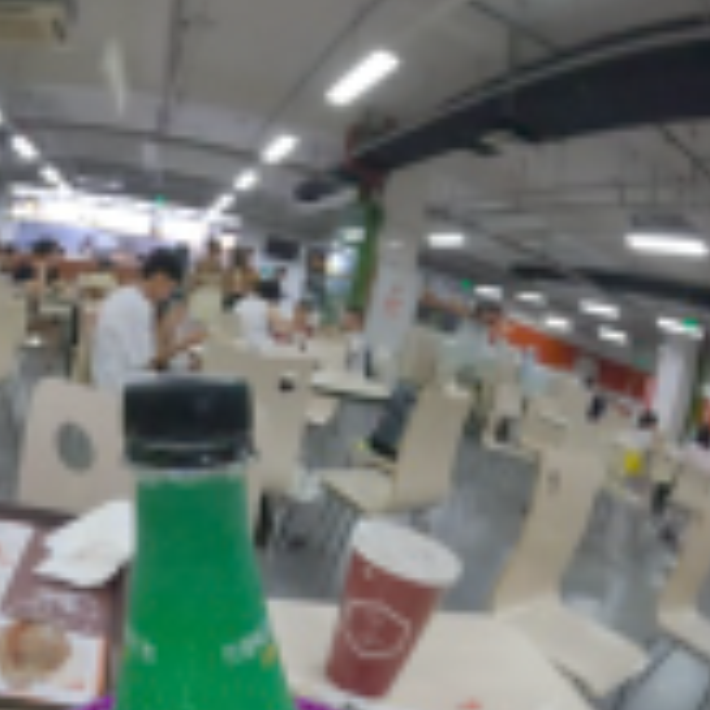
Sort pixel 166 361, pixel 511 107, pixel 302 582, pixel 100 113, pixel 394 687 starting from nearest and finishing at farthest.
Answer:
pixel 394 687, pixel 302 582, pixel 166 361, pixel 511 107, pixel 100 113

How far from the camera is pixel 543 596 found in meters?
1.482

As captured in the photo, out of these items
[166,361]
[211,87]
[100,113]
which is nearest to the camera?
[166,361]

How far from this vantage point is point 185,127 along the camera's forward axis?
675.6 centimetres

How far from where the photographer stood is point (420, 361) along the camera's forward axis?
274.19 inches

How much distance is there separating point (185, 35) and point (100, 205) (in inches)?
133.30

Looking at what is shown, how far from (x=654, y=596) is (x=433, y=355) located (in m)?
4.176

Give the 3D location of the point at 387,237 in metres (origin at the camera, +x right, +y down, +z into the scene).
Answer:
(0.446, -1.457, 6.969)

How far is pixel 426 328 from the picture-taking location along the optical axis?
7107 millimetres

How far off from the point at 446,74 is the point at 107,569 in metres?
5.178

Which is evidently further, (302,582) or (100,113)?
(100,113)

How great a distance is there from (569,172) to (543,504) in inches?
212.52

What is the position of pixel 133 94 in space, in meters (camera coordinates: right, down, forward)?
(-2.248, -3.107, 5.669)

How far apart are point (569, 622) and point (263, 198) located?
7421mm

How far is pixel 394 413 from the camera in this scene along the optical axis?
2.607 metres

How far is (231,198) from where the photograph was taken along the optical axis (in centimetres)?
778.5

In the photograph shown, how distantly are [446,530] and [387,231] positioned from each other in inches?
170.93

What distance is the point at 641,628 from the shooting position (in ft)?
8.860

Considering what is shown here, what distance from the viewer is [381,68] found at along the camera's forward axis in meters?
3.427

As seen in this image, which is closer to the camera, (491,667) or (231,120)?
(491,667)

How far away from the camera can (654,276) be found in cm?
747.3

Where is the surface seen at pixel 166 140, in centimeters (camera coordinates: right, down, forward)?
(-222.8, -289.2, 675.3)

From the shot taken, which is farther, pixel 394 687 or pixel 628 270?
pixel 628 270
